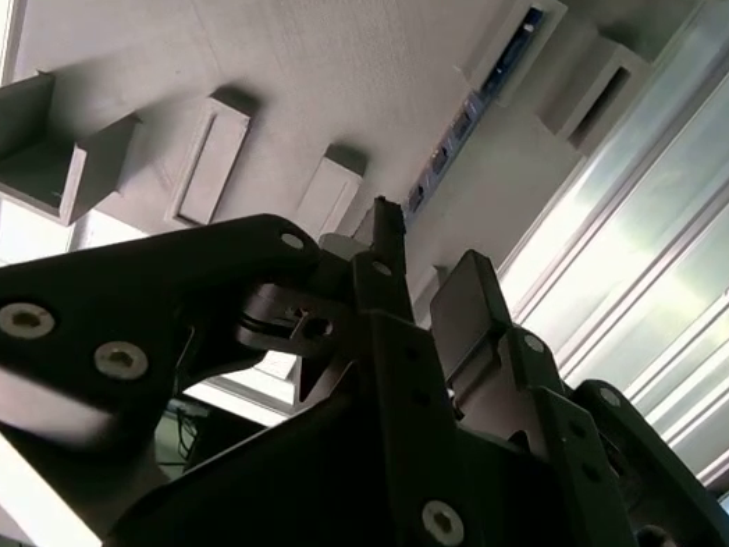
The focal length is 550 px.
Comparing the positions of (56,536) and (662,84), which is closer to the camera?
(56,536)

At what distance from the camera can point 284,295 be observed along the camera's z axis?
0.345ft

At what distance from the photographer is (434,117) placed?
8.38 inches

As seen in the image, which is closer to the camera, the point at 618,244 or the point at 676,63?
the point at 676,63

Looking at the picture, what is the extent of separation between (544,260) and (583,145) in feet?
0.22

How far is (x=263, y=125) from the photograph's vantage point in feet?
0.72

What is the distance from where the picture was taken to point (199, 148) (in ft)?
0.70

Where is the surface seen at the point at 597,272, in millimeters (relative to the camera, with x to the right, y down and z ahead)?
(106, -1, 246)

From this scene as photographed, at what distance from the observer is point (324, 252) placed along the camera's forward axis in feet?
0.40

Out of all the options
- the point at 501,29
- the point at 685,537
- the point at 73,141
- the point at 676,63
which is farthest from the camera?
the point at 73,141

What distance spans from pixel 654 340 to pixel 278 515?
0.25 meters

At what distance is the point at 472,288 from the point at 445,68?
0.10 meters

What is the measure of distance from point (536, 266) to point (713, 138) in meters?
0.09

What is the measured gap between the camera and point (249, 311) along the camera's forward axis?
0.346ft

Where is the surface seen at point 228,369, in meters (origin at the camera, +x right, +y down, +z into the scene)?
(-0.027, 0.019, 0.108)

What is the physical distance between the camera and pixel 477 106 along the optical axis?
0.19 meters

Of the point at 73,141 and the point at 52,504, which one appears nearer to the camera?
the point at 52,504

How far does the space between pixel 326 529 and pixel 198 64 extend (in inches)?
7.45

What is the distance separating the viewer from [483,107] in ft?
0.61

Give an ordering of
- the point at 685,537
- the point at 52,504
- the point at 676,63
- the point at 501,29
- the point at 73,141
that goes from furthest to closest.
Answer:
the point at 73,141
the point at 676,63
the point at 501,29
the point at 685,537
the point at 52,504

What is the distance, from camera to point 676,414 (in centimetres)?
28.5

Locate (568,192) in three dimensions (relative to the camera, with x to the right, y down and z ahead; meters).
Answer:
(0.086, -0.034, 0.229)

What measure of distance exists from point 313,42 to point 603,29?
10.3 cm
